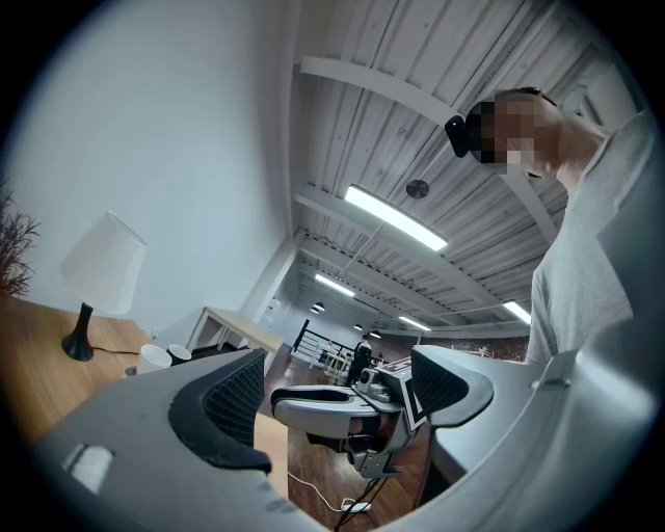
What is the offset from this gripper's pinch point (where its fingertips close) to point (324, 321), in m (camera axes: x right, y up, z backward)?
(-0.290, -1.448, -4.002)

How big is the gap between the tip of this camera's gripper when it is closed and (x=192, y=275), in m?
1.60

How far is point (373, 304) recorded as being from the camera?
435.2cm

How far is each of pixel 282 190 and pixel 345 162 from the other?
3.146 feet

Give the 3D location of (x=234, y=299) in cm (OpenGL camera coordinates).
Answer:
(-148.5, -49.6, -206.4)

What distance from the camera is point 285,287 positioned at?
13.243ft

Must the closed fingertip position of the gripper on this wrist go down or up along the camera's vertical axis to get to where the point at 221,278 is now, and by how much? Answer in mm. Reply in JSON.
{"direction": "down", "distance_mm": 94}

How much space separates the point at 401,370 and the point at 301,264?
4278 mm

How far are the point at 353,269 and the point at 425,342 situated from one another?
351.9 centimetres

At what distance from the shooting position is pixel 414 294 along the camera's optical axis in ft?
12.06

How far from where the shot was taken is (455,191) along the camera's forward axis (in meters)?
1.41

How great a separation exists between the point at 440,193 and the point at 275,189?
202.1cm

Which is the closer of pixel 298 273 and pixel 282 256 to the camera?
pixel 282 256

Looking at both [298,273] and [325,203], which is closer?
[325,203]

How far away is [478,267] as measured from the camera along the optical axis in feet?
6.97

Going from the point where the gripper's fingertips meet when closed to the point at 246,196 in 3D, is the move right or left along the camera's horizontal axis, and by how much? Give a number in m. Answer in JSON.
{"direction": "left", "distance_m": 0.905}

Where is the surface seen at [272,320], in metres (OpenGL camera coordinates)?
(-1.312, -1.147, -3.089)

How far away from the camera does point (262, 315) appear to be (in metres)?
2.74

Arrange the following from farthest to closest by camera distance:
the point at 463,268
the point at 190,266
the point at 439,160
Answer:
the point at 463,268, the point at 439,160, the point at 190,266

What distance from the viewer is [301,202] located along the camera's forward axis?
7.493 feet

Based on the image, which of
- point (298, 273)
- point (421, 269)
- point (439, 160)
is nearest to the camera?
point (439, 160)

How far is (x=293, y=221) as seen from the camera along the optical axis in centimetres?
284.5

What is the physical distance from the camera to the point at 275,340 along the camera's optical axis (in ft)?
5.82

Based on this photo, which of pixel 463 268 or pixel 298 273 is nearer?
pixel 463 268

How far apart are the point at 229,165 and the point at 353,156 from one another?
1.31 m

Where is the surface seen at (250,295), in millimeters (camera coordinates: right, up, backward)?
(-1516, -531, -2615)

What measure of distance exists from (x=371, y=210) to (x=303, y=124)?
124.1 centimetres
